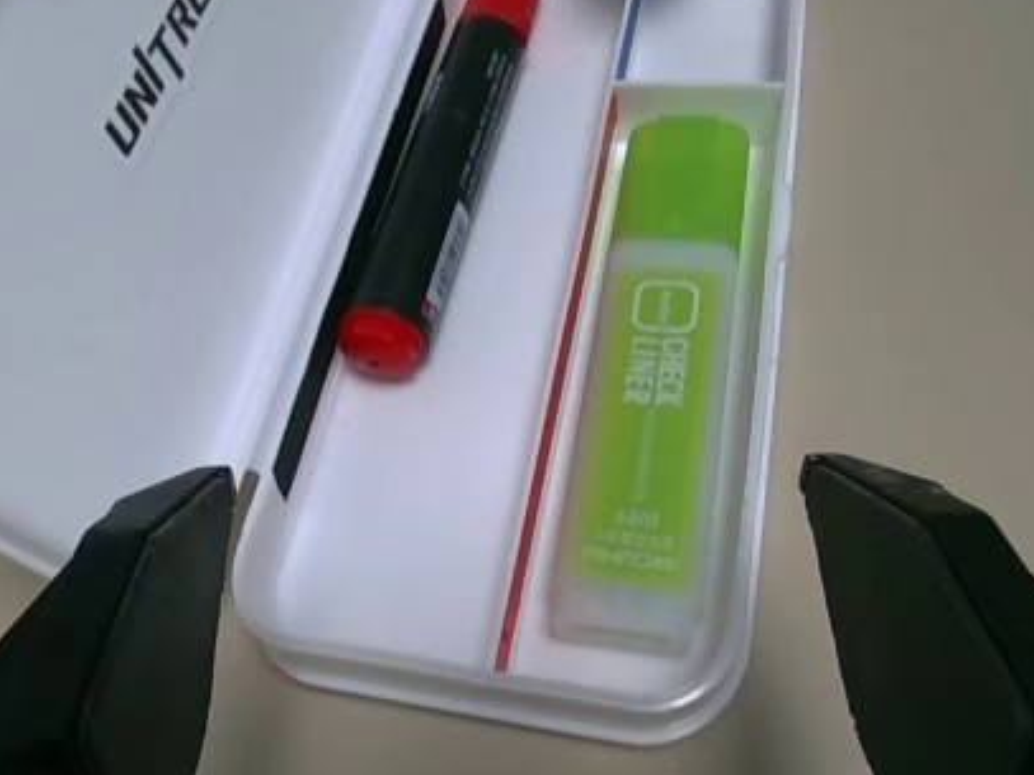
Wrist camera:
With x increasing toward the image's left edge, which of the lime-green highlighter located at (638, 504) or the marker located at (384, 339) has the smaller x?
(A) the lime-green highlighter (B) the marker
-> A
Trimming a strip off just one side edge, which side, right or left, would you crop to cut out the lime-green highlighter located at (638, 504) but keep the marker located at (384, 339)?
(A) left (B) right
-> B
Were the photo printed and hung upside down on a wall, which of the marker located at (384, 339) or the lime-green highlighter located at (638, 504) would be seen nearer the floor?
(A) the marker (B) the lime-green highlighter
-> A
